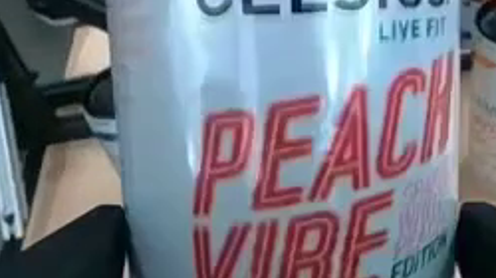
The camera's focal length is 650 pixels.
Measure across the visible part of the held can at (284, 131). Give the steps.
True span ~ 5.0 cm
Opposite edges: (120, 131), (457, 131)
Span in the image = 457 - 120 = 337 px
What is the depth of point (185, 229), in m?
0.091
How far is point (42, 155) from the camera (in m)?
0.643
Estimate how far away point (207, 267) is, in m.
0.091
